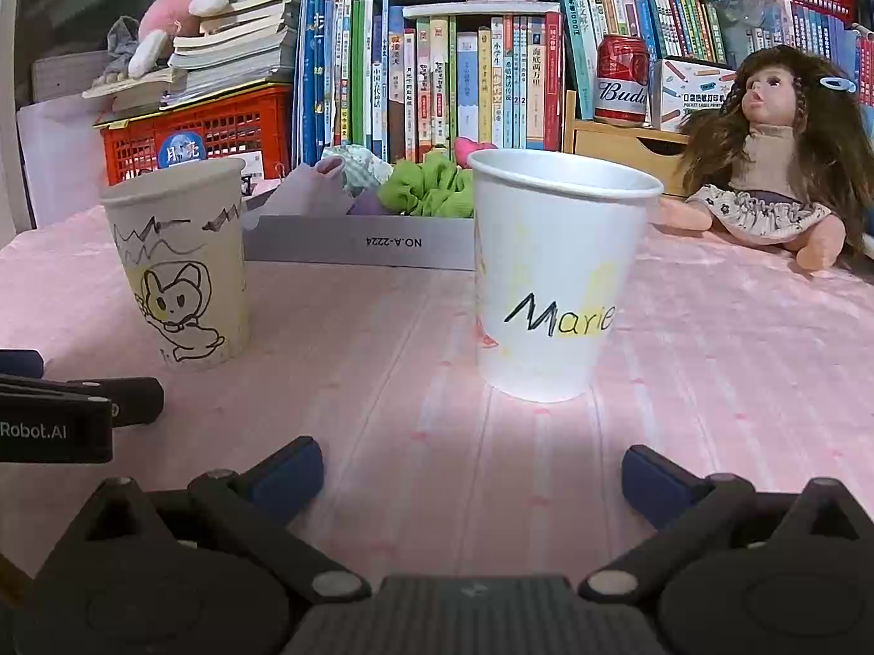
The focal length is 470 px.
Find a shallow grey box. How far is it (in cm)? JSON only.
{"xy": [342, 239], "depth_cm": 30.0}
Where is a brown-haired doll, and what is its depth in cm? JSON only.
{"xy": [784, 165], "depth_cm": 36.3}
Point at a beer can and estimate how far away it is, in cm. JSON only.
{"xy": [621, 85], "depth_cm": 48.8}
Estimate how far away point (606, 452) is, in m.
0.16
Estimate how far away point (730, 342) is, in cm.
23.1
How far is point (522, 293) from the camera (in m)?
0.17
